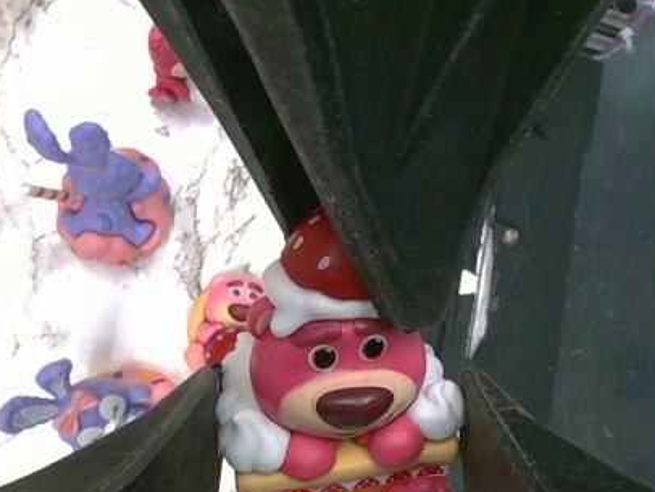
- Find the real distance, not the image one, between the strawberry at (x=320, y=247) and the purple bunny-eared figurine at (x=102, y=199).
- 24.3 centimeters
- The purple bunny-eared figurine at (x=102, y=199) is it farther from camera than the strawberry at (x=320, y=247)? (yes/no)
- yes
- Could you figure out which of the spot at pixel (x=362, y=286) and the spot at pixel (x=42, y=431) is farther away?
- the spot at pixel (x=42, y=431)
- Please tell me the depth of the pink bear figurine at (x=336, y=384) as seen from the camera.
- 11.5 centimeters
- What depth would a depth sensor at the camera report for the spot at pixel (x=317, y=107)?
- 8.1 centimeters
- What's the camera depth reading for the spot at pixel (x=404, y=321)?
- 11.2 centimeters
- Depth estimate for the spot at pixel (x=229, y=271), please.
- 37.2 centimeters
